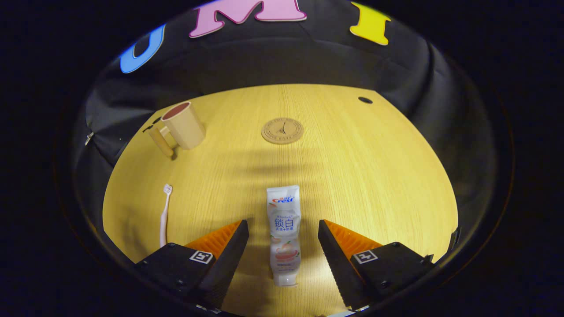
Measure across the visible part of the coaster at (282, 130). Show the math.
Actual size ≈ 9.3 cm
Opposite edges: (261, 130), (303, 130)
Size in pixels = 303 - 261 = 42 px
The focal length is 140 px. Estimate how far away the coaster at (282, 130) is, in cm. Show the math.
Distance = focal length · actual size / size in pixels = 140 · 9.3 / 42 = 31.0 cm
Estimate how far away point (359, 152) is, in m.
0.260
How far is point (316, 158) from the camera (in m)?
0.255
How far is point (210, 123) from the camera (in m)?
0.348
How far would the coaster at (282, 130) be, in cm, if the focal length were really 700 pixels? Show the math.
Distance = focal length · actual size / size in pixels = 700 · 9.3 / 42 = 155.0 cm
